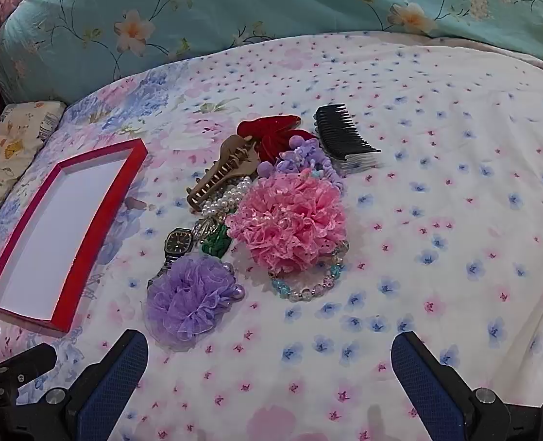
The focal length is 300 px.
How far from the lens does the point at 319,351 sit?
0.176 metres

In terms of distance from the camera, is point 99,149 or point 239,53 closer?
point 99,149

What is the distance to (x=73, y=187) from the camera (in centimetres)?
41.9

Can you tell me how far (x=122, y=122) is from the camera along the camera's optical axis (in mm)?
515

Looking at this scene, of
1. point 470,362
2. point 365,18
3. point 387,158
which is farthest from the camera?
point 365,18

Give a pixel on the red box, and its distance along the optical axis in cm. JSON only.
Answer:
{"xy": [101, 229], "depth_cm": 31.8}

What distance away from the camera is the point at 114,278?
0.281 meters

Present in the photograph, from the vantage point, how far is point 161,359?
215mm

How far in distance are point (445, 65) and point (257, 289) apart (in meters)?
0.495

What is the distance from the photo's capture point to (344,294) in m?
0.199

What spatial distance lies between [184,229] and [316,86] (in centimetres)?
30.0

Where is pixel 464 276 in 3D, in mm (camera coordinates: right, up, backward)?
(135, -36, -175)

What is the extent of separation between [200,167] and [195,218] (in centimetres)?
7.5

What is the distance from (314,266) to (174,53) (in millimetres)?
561

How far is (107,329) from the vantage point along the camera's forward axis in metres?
0.242

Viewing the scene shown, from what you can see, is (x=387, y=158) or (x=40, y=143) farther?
(x=40, y=143)

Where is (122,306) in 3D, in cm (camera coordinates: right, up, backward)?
(-14.7, -8.2, -25.9)

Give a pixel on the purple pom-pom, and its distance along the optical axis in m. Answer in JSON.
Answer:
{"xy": [191, 297], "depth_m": 0.222}

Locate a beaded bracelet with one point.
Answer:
(310, 285)

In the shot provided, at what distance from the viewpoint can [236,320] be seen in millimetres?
216
